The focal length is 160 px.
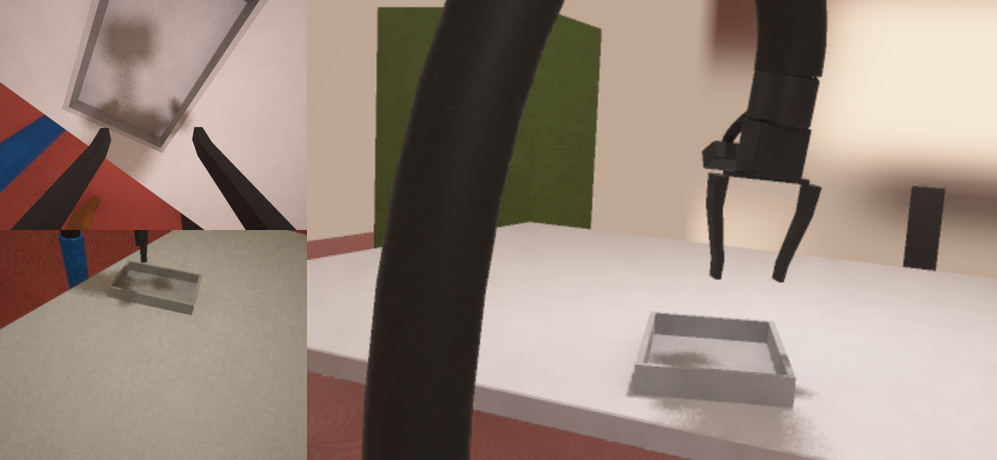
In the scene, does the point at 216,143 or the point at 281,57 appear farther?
the point at 216,143

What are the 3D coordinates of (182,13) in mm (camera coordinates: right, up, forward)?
(36, 127, 197)

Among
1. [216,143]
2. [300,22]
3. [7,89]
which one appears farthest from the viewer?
[7,89]

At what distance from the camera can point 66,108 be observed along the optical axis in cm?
22.9

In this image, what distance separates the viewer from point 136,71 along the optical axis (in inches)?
9.07

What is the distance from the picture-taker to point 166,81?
0.235m

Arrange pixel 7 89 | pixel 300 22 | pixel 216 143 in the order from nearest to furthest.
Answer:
pixel 300 22 < pixel 216 143 < pixel 7 89

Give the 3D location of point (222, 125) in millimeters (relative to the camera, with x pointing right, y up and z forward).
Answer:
(116, -18, 266)

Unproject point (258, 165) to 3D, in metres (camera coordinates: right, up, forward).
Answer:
(0.201, -0.097, 0.300)

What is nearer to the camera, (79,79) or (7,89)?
(79,79)

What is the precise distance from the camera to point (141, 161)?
1.011ft

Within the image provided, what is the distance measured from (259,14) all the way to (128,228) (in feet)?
7.069

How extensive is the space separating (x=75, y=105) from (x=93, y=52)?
0.273 feet

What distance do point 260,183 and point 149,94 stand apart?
29.1 centimetres

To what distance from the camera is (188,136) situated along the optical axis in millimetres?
278

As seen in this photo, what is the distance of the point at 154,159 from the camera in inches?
11.97

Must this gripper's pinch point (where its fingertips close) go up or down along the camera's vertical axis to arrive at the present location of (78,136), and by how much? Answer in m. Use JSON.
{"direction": "down", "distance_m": 0.022}

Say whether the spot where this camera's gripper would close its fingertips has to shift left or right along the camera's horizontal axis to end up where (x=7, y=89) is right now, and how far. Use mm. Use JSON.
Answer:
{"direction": "left", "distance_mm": 1030}

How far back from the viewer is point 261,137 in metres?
0.273

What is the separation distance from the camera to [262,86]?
0.235 metres

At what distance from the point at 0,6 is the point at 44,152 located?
56.44 inches

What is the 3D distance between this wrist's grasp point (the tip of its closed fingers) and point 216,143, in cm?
18.5

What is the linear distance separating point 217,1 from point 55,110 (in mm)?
286

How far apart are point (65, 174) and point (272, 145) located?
12.71 inches

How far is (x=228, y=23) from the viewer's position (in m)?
0.199

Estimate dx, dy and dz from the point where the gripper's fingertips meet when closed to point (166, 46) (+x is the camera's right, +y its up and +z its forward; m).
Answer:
(0.020, 0.111, 0.073)
